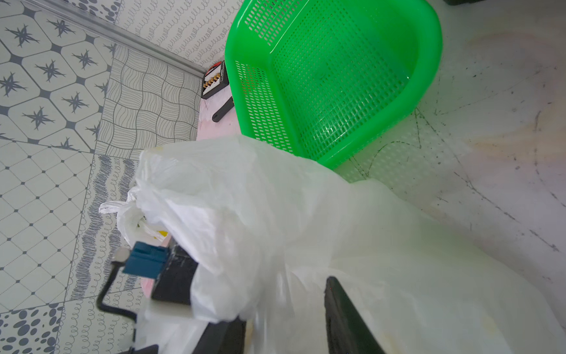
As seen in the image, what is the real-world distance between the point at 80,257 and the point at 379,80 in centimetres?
78.6

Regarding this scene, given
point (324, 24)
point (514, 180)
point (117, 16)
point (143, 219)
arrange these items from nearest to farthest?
point (514, 180) → point (324, 24) → point (143, 219) → point (117, 16)

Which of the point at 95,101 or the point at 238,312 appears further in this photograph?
the point at 95,101

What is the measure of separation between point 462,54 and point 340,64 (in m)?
0.159

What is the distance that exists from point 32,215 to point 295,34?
714 mm

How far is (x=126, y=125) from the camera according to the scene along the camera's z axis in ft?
2.113

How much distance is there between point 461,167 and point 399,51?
0.152 meters

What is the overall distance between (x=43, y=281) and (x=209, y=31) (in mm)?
717

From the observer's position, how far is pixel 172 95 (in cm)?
73.7

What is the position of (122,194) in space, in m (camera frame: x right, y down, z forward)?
(-0.469, 0.045, 0.636)

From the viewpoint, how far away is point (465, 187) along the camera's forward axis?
229 millimetres

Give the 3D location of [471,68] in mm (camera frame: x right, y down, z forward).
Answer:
(206, -111, 232)

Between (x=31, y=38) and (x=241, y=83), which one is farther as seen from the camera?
(x=31, y=38)

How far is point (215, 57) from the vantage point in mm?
708

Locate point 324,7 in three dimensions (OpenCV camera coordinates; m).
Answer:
(0.075, -0.290, 0.386)

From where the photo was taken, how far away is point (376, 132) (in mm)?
212

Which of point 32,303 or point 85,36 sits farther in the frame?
point 85,36

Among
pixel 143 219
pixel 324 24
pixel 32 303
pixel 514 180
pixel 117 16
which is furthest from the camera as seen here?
pixel 117 16

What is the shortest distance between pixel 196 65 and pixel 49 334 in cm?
79.9

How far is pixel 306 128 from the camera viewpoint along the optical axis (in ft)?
1.266

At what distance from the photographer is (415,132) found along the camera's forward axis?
0.267 m

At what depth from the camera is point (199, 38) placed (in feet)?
2.065

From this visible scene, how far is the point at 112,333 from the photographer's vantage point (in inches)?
24.78
